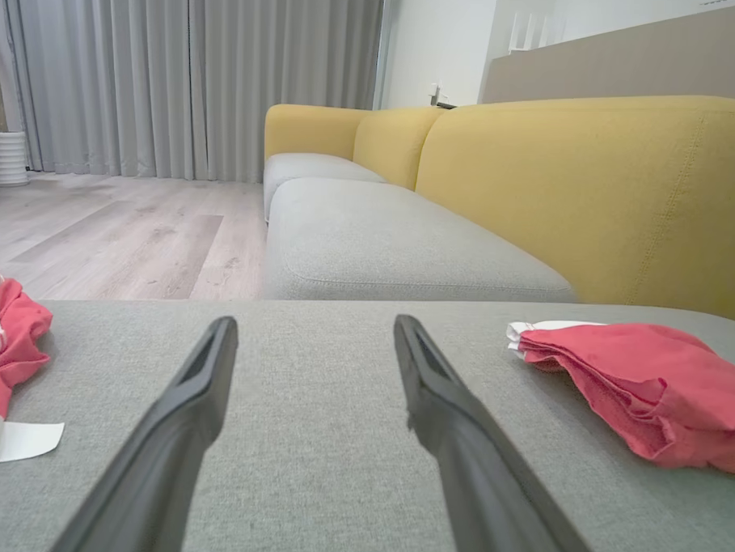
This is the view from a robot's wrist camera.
Of the point at (578, 300) and the folded garment at pixel (668, 392), the more remote from the camera is the point at (578, 300).
Relative to the camera, the point at (534, 335) sits at a depth of thirteen inches.
Measured from the camera, the point at (655, 241) is twenty-nine inches away.
The extra depth of the point at (280, 113) over the point at (256, 403) is ninety-eight inches.
Between the point at (191, 191) and the point at (410, 342), the one closer to the camera is the point at (410, 342).
The 3D distance between the folded garment at pixel (668, 392) and the point at (280, 113) comes to one hundred fourteen inches.
